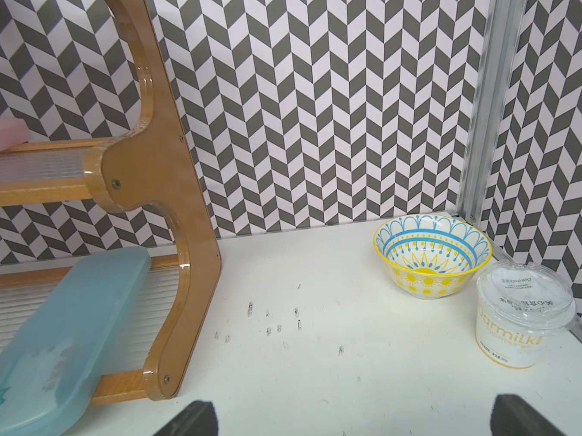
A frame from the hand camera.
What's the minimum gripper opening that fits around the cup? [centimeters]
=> 8.7
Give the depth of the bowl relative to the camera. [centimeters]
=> 36.3
